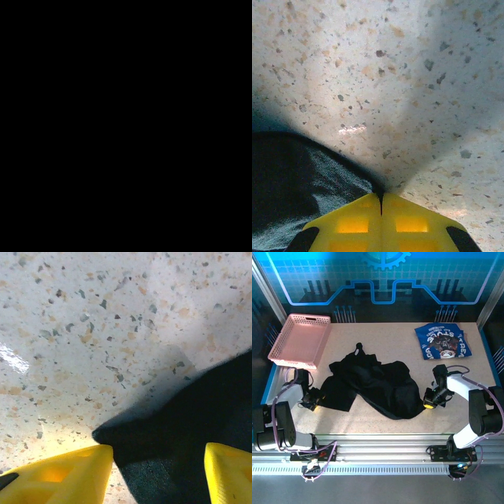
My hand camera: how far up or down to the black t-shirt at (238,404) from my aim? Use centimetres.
up by 2.0 centimeters
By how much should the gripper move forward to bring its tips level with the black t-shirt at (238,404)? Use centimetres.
1.1 centimeters
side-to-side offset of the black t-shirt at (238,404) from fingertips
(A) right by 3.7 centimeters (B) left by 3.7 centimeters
A
